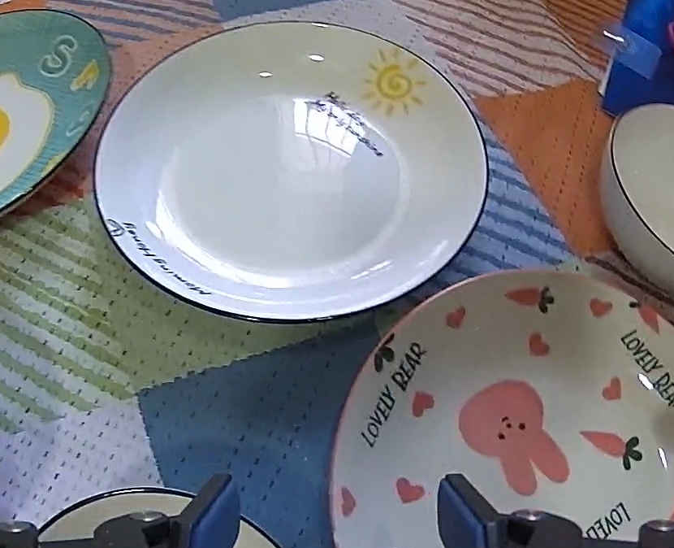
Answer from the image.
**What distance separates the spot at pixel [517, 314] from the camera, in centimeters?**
27.6 centimeters

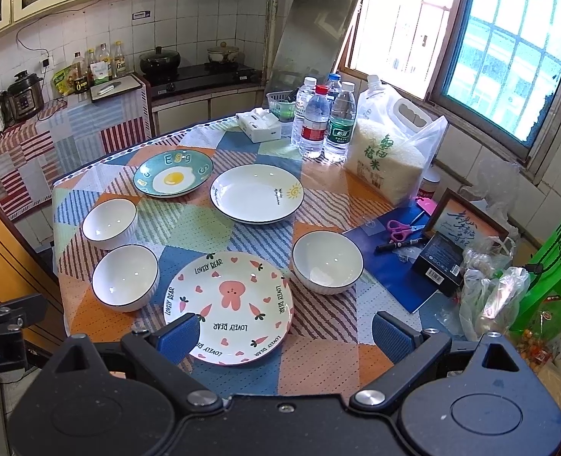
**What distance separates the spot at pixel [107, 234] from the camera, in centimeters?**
49.3 centimeters

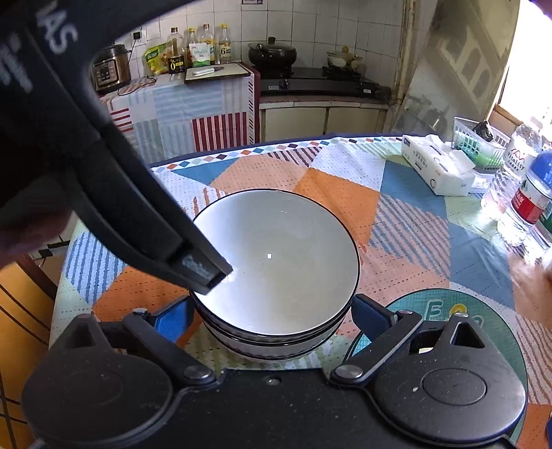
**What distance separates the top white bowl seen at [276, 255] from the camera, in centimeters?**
16.0 centimeters

